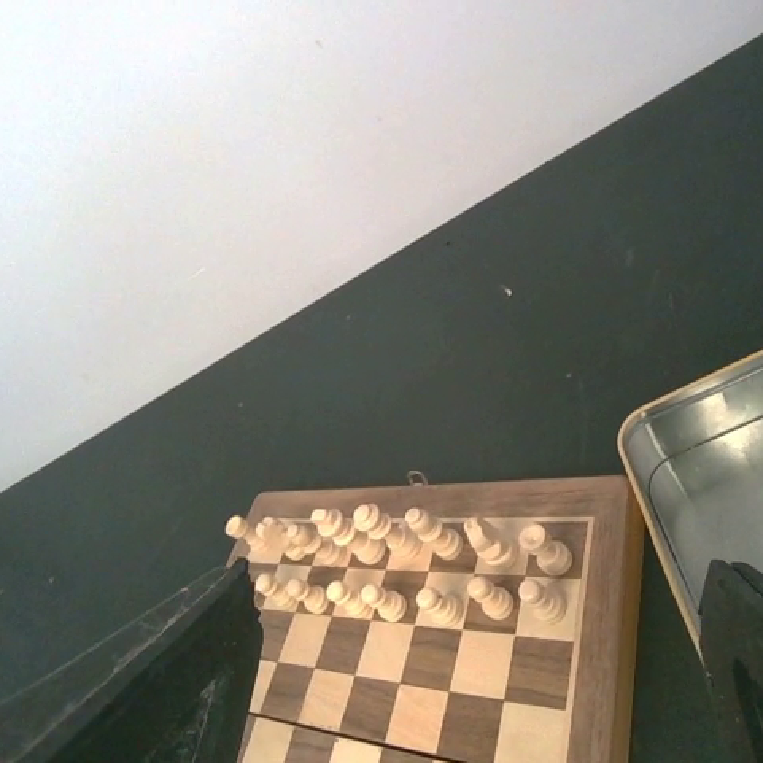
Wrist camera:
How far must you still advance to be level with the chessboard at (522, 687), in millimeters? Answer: 125 millimeters
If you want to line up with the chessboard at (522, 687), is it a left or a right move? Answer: right
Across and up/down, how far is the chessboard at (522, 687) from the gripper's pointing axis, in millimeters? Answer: right: 23 millimeters and down: 179 millimeters
